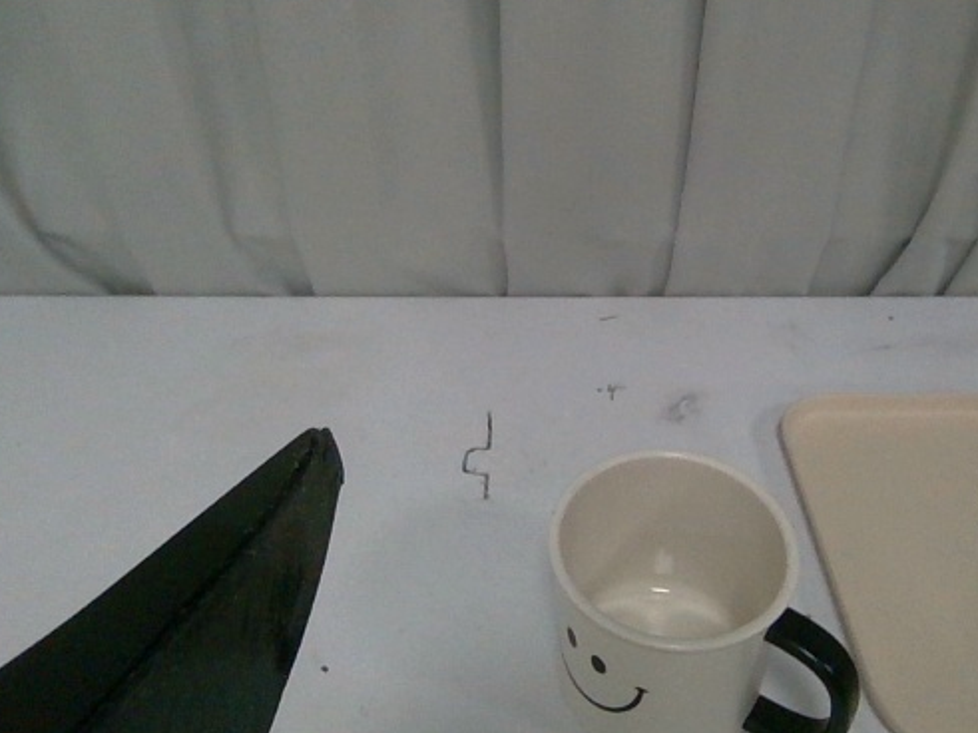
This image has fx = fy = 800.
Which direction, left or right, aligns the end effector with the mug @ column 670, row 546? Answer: Hmm, right.
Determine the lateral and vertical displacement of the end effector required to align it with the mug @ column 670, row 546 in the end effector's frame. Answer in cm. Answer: Move 4 cm right and 23 cm down.
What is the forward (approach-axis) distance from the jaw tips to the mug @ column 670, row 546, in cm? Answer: About 18 cm along the axis.
